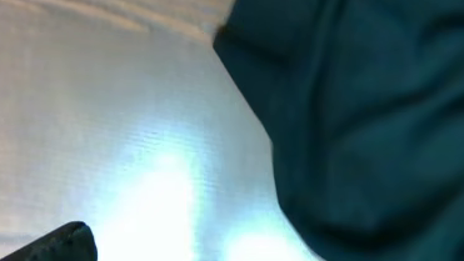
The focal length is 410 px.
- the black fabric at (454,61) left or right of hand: Right
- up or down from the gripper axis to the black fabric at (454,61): Down
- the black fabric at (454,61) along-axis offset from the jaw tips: 26 cm
